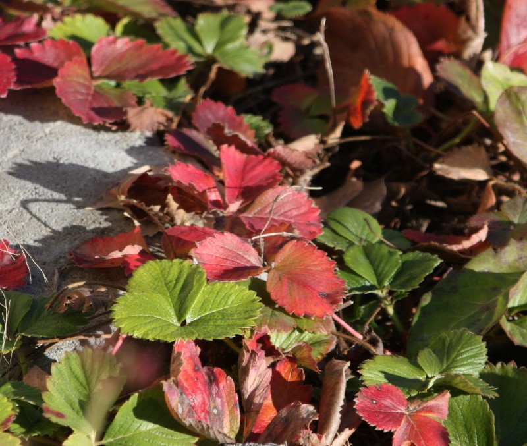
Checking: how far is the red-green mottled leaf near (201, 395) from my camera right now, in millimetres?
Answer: Somewhere near 398 mm.
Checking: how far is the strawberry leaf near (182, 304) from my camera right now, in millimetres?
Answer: Somewhere near 407 mm.
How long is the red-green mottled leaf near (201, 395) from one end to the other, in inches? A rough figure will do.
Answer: That's around 2 in.
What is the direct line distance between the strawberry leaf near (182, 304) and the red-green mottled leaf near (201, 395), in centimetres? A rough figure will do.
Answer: Straight line: 4 cm.
